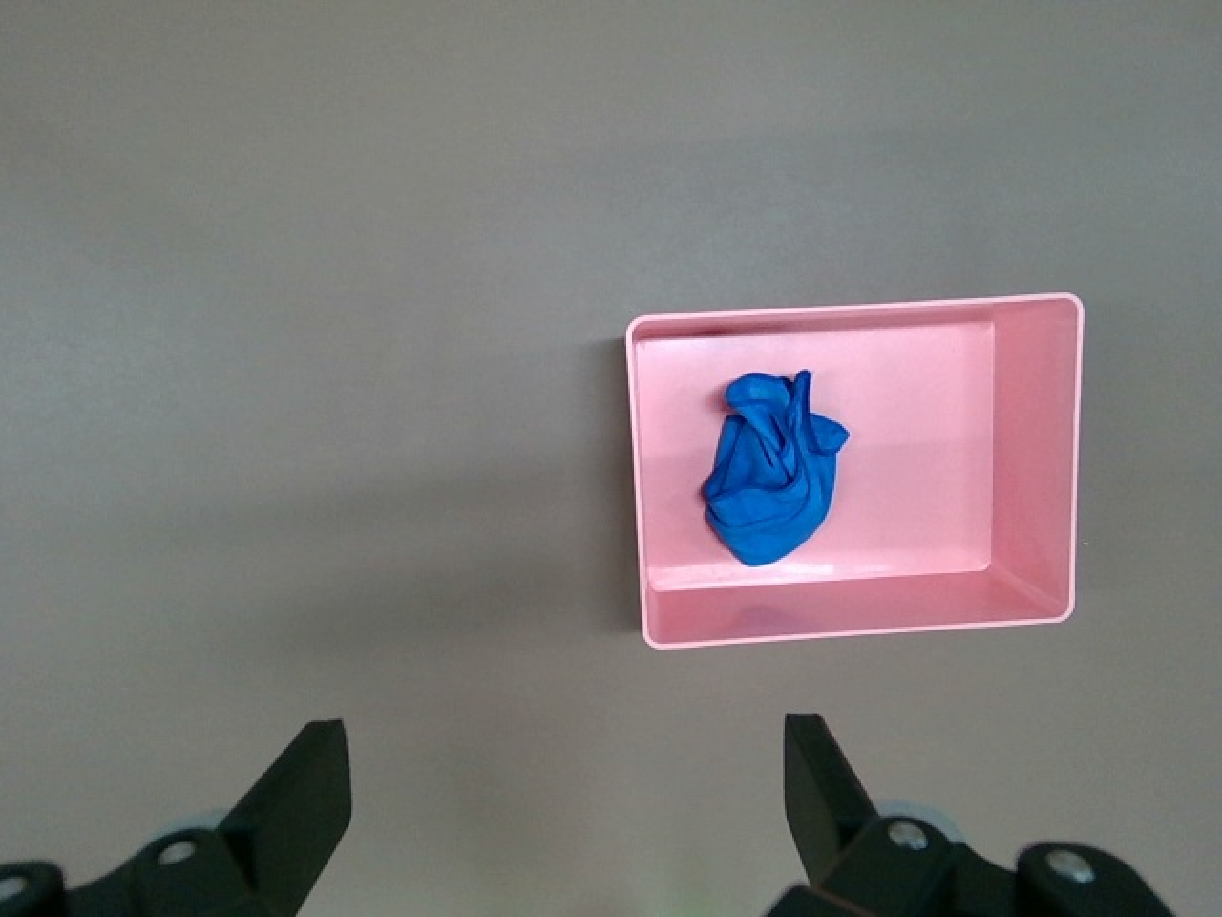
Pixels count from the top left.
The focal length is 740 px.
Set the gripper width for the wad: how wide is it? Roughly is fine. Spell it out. ten centimetres
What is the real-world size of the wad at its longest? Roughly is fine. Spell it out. sixteen centimetres
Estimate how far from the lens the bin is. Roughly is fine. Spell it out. fifty-eight centimetres
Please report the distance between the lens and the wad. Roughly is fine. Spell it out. fifty-eight centimetres
